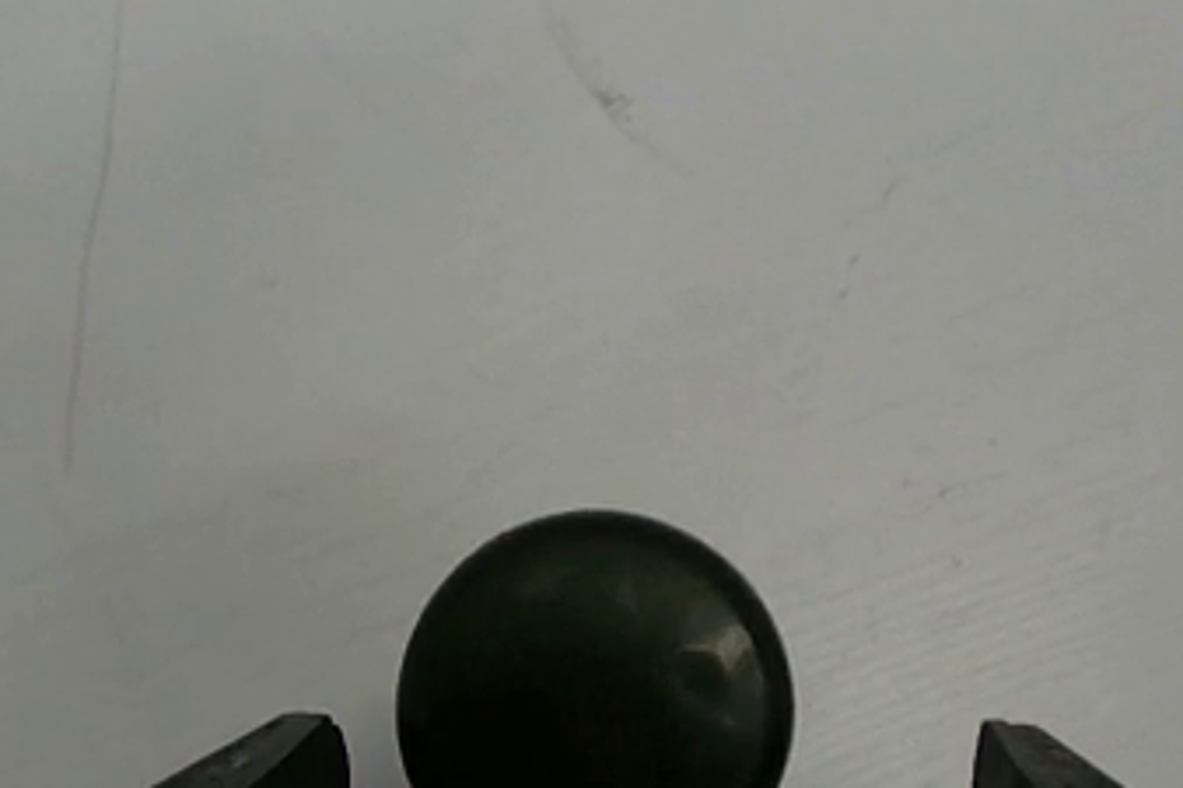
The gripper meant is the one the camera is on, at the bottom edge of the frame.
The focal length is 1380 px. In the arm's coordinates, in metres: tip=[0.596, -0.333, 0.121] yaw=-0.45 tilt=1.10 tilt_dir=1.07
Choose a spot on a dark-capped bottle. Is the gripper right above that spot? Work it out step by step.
Dark-capped bottle: at (593, 709)
Spot straight below the gripper: (652, 752)
Offset right in the image ≈ -0.007 m
Offset up in the image ≈ 0.002 m
Image right, in the arm's axes = (cos(yaw), sin(yaw)) = (cos(-0.45), sin(-0.45)) = (0.900, -0.435)
Image up, in the arm's axes = (-sin(yaw), cos(yaw)) = (0.435, 0.900)
Move = offset right · image right + offset up · image up = -0.007 · (0.900, -0.435) + 0.002 · (0.435, 0.900) = (-0.005, 0.005) m
Goal = tip + move = (0.596, -0.333) + (-0.005, 0.005) = (0.591, -0.328) m
Distance to move = √((-0.005)² + 0.005²) = 0.007 m
Lined up (within 0.02 m)? 0.007 < 0.02, so yes
